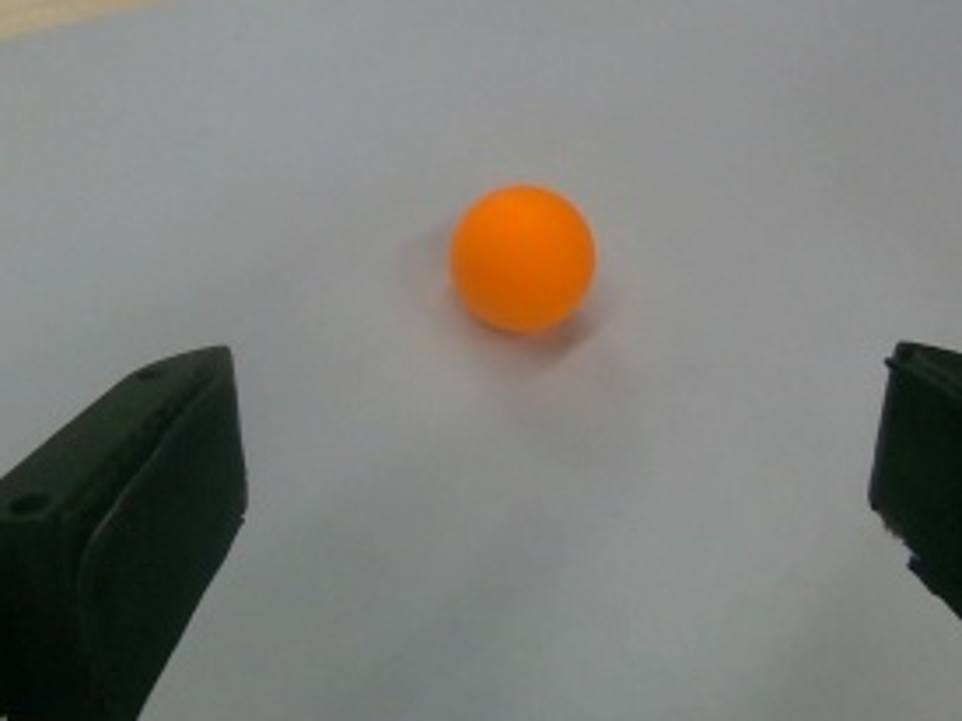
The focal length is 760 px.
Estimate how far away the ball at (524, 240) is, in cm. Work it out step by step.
True size ≈ 3.9 cm
Opposite edges: (509, 333), (533, 188)
Apparent size = √((533 - 509)² + (333 - 188)²) = 147 px
Depth = focal length · true size / apparent size = 760 · 3.9 / 147 = 20.2 cm
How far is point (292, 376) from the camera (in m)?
0.200
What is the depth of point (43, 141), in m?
0.238
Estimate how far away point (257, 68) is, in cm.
27.6
